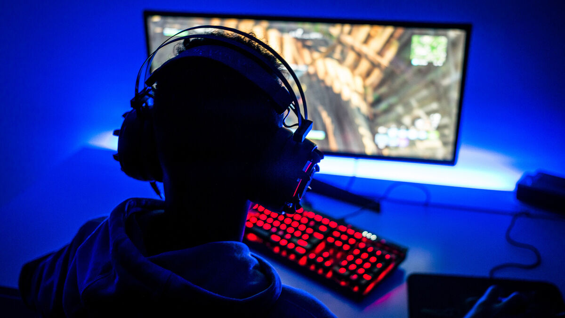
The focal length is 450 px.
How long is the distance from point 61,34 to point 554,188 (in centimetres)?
158

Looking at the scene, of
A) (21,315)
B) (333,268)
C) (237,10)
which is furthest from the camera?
(237,10)

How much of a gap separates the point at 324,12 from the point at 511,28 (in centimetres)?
51

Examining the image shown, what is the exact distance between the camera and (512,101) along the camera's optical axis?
1307 millimetres

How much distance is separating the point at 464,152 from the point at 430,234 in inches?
15.4

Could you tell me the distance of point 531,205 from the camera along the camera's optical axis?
1.25m

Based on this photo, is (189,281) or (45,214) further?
(45,214)

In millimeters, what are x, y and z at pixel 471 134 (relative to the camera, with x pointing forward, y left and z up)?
(1372, -572, 74)

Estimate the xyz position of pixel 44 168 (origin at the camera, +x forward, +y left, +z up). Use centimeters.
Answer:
(177, 93, -4)

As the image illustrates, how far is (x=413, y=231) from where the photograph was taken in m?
1.13

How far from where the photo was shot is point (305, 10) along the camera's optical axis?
4.35ft

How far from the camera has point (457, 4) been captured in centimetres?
124

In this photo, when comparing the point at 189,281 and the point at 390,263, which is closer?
the point at 189,281

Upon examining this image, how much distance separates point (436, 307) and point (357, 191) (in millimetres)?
481

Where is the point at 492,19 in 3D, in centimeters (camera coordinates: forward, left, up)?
(123, -57, 38)

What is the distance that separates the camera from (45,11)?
4.85 feet

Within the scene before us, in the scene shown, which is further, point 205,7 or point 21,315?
point 205,7

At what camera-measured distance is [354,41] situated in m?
1.18

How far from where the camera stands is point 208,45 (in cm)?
58

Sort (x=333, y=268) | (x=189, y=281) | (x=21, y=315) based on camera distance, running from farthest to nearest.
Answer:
(x=21, y=315)
(x=333, y=268)
(x=189, y=281)

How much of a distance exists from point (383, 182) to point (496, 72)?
0.44 m

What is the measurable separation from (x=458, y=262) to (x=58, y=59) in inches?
55.0

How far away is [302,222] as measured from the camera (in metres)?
1.10
